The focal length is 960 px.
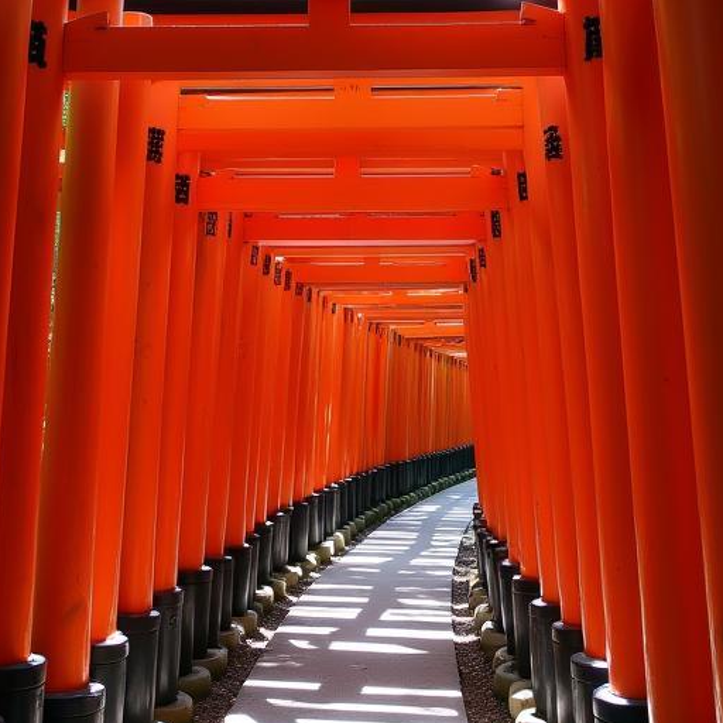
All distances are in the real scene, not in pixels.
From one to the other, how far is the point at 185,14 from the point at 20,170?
11.1ft

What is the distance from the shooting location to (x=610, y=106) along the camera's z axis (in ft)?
12.3

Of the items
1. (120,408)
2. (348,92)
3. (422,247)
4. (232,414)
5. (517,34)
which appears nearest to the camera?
(517,34)

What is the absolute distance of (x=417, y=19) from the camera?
6.46 m

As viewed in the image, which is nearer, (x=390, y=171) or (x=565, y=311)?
(x=565, y=311)

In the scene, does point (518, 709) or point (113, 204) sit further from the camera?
point (518, 709)

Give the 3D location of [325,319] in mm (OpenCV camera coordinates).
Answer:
(-578, -676, 15060)

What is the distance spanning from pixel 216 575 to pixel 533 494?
2.97 metres

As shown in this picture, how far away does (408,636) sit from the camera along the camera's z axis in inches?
380

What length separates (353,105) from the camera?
6.64 m

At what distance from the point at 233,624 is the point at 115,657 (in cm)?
444

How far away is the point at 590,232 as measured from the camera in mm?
4349

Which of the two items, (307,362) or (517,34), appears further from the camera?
(307,362)

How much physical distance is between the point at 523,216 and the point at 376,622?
205 inches

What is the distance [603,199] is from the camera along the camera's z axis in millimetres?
4310

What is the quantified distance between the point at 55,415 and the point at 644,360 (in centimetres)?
273

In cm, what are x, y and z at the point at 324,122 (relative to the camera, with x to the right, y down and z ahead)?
(-27, -172, 675)

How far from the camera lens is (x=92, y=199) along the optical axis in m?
4.68

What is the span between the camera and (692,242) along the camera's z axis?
301cm

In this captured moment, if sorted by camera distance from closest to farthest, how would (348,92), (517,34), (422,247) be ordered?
(517,34), (348,92), (422,247)

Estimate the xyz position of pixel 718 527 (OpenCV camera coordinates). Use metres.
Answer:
(1.05, 0.48, 2.96)

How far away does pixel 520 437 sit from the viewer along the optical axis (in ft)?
25.8

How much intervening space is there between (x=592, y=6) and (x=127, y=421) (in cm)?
333
